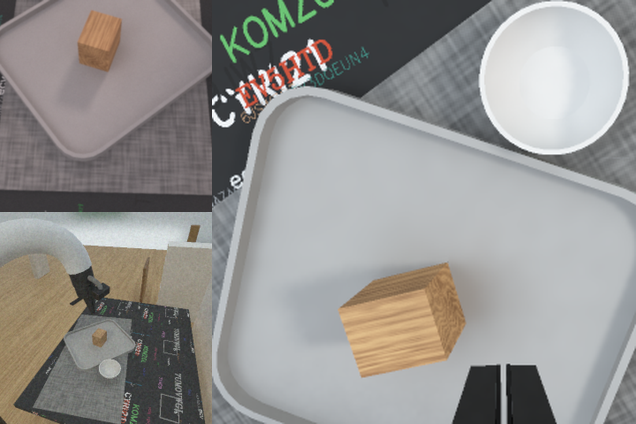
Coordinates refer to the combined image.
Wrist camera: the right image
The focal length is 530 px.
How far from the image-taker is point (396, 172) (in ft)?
1.243

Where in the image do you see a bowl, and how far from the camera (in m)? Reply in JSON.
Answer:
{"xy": [554, 76], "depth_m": 0.337}

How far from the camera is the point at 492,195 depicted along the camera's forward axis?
36.3 cm

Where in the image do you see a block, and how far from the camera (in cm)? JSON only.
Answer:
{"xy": [404, 320], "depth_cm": 32.9}

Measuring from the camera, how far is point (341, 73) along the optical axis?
383mm

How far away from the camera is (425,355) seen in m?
0.329

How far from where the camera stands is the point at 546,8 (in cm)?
30.7

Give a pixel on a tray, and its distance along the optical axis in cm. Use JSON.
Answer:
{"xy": [408, 208], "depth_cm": 38.1}

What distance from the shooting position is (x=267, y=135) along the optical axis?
0.396m

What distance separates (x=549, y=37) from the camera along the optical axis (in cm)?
33.0
